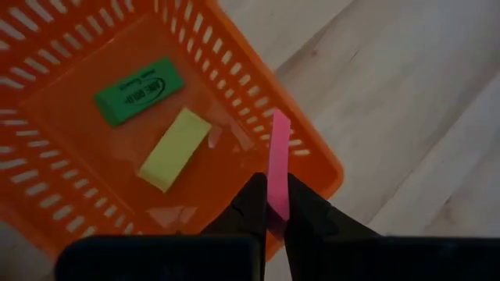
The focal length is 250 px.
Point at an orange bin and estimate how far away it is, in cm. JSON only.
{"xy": [233, 63], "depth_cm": 12.7}
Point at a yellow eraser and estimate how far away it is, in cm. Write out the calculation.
Location: (175, 148)
Edges: (151, 183), (198, 116)
Size in the image = √((198 − 151)² + (183 − 116)²) = 82 px
Real size ≈ 4.8 cm
Depth = focal length × real size ÷ size in the image = 250 × 4.8 ÷ 82 = 14.6 cm
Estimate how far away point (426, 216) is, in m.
0.220
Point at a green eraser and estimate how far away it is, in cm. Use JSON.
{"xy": [140, 92], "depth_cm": 14.5}
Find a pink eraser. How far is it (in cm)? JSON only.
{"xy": [279, 156], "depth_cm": 9.5}
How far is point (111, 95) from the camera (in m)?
0.140
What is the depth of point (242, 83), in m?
0.134
